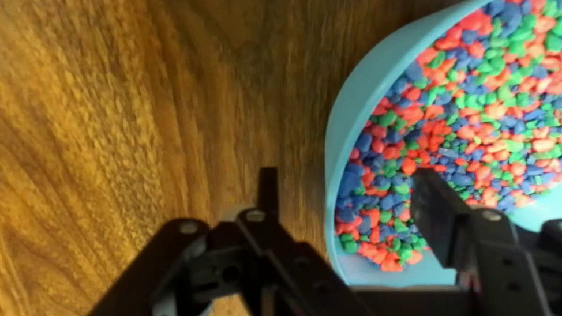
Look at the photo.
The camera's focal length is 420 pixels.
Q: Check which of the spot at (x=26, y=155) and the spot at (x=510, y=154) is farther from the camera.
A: The spot at (x=510, y=154).
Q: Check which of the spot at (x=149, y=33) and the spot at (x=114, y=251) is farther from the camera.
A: The spot at (x=114, y=251).
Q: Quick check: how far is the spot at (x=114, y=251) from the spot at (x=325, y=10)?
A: About 16.3 centimeters.
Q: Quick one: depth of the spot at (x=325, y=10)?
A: About 19.7 centimeters.
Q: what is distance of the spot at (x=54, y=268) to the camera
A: About 21.5 centimeters.
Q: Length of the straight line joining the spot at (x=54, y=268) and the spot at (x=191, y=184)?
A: About 8.2 centimeters.
